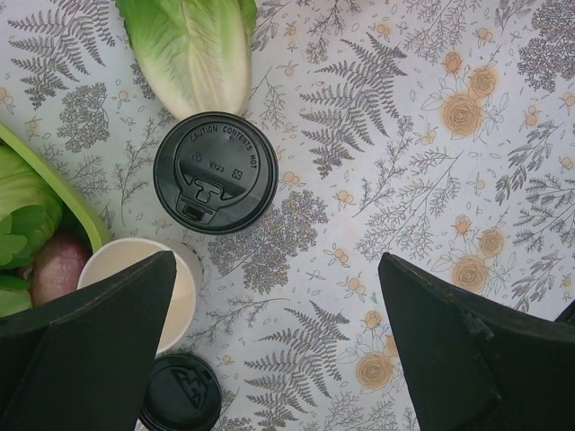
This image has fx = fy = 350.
State the distance between the gripper fingertips and the black lid @ column 216, row 162. (Unit: inches) No need to be exact. Write numbers in words. -> Five inches.
